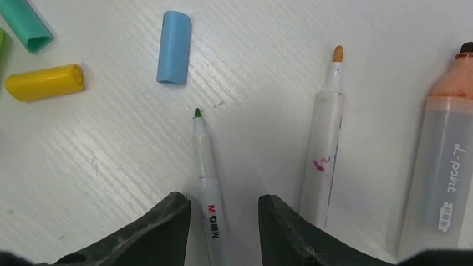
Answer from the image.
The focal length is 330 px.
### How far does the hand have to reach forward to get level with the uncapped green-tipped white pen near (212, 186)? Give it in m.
0.006 m

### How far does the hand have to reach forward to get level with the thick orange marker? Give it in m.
0.008 m

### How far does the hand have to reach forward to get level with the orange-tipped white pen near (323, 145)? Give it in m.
0.016 m

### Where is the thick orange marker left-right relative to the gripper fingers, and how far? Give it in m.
Right by 0.099 m

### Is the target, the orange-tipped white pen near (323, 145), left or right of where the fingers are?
Right

